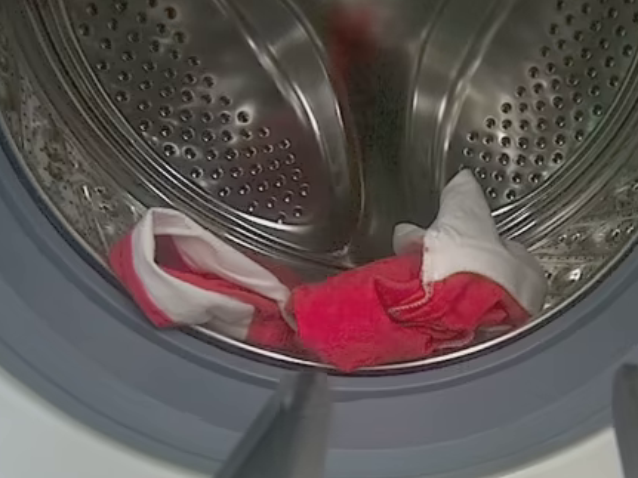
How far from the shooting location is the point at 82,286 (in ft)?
1.111

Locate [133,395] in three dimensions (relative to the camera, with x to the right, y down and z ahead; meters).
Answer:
(-0.074, 0.065, 0.314)

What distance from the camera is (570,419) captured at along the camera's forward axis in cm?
30.4

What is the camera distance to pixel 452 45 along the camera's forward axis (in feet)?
1.751

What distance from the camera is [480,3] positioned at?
1.676ft

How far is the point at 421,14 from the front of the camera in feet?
1.712

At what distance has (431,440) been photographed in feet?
1.048

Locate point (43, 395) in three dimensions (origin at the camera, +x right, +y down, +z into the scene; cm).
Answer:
(-10.8, 6.4, 31.1)

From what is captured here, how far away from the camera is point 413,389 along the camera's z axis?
35.4cm

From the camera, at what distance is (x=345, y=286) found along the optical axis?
374 millimetres

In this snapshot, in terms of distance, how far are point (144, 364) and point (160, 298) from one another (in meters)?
0.040

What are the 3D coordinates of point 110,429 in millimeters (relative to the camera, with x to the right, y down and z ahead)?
(-85, 80, 319)

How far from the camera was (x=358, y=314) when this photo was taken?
37.1cm
